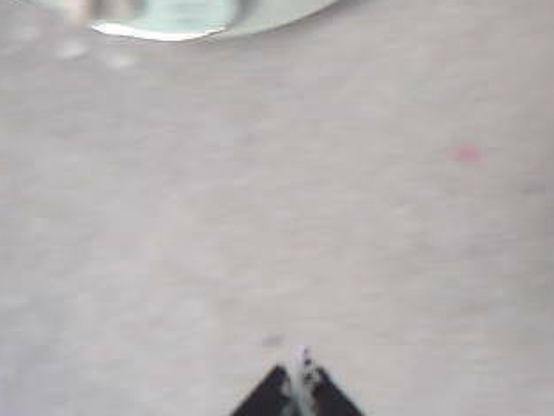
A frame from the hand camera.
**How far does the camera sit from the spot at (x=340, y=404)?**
Depth: 11.2 cm.

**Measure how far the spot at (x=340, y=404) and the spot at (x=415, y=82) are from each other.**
Around 30.9 cm.

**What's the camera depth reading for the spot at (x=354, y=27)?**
I'd say 40.6 cm.

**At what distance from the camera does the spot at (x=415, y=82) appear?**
About 40.1 cm from the camera.

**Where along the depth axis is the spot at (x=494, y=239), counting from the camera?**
It's 38.9 cm away.

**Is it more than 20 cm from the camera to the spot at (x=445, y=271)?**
yes

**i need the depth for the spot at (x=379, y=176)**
I'd say 39.4 cm.

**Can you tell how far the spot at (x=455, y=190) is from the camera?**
The depth is 39.3 cm.

